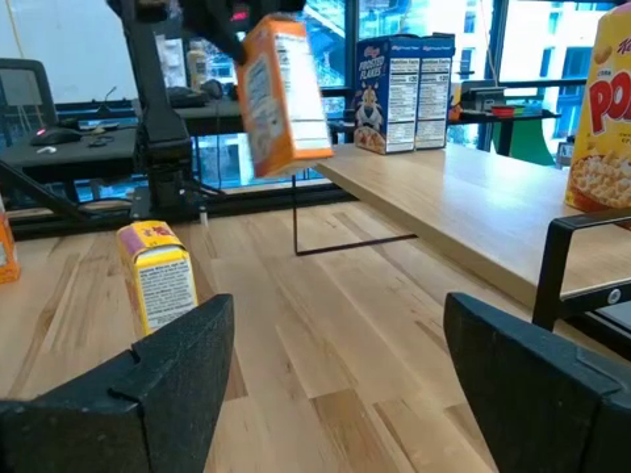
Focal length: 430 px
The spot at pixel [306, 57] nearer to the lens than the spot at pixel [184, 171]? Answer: yes
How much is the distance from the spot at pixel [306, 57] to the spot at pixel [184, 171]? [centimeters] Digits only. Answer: 41.8
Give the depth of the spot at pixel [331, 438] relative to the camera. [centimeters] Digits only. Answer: 29.9
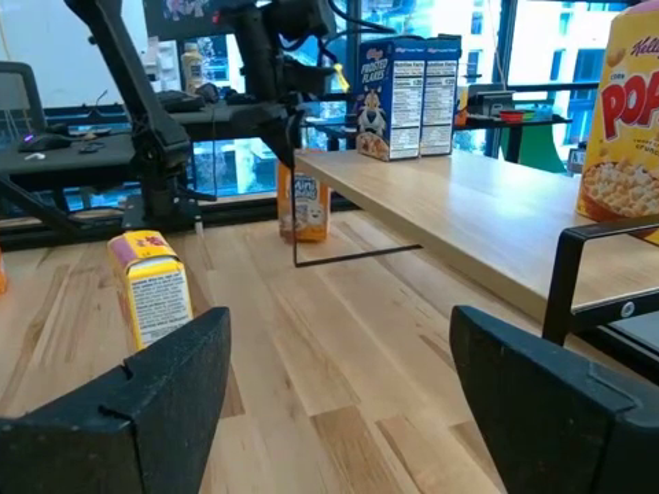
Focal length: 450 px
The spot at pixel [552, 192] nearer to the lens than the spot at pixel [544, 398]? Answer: no
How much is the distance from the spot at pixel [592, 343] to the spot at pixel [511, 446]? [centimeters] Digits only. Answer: 41.1
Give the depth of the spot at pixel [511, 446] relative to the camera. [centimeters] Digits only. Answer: 8.2
